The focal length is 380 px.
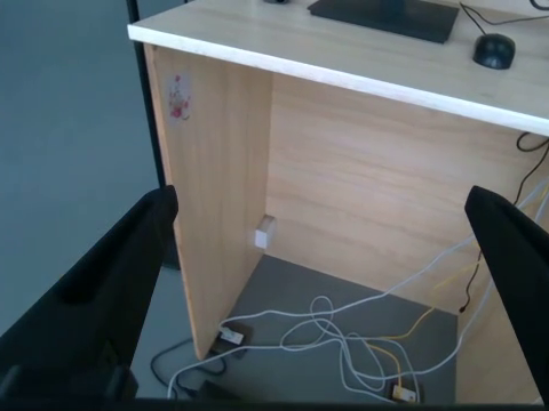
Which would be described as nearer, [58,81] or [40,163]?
[40,163]

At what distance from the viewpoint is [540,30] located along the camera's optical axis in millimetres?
625

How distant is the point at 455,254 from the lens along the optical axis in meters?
1.07

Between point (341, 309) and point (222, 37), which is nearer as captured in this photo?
point (222, 37)

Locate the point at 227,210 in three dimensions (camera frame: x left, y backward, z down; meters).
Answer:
(0.111, -0.917, 0.014)

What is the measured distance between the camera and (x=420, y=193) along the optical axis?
39.16 inches

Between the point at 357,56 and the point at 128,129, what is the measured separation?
168.6 cm

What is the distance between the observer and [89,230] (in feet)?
4.87

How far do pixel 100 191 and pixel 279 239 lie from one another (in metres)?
0.84

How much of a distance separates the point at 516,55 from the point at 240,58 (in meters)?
0.39

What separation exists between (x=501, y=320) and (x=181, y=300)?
3.076ft

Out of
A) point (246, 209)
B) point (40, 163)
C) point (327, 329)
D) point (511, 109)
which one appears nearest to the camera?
point (511, 109)

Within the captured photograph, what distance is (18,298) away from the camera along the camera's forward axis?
1.27 meters

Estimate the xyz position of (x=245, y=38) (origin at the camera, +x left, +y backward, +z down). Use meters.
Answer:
(0.034, -0.468, -0.206)

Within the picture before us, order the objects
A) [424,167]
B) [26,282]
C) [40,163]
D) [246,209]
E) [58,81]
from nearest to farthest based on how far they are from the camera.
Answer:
1. [424,167]
2. [246,209]
3. [26,282]
4. [40,163]
5. [58,81]

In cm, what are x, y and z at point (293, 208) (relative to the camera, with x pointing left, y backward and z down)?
(-6.4, -119.0, 1.1)

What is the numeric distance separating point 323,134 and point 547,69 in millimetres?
560

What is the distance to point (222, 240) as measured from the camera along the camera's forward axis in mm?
946

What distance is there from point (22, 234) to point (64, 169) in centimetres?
37.4

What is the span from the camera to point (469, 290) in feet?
3.70

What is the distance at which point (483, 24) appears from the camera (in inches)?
24.57

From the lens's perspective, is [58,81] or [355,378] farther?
[58,81]

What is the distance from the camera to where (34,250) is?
4.641 ft
